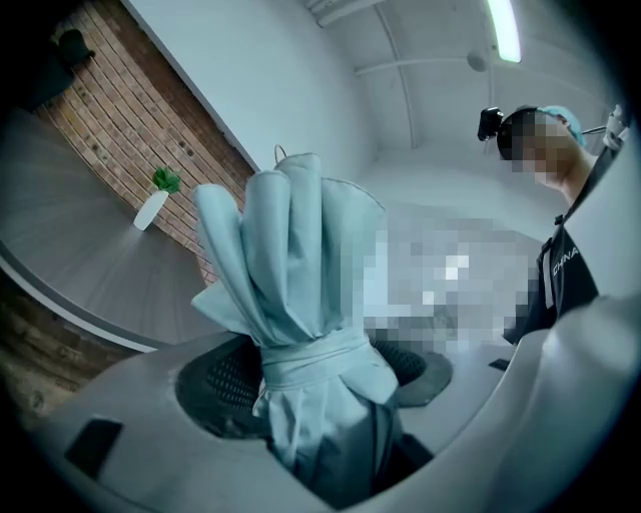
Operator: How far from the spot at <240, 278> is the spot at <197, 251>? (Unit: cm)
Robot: 106.7 cm
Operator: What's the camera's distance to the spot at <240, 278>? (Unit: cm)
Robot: 7.1 cm
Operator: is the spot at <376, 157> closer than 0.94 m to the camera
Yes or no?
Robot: no
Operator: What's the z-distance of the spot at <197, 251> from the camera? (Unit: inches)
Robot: 32.3 in
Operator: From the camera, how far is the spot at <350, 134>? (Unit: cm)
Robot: 132.2 cm
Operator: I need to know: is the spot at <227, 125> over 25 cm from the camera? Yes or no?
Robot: yes
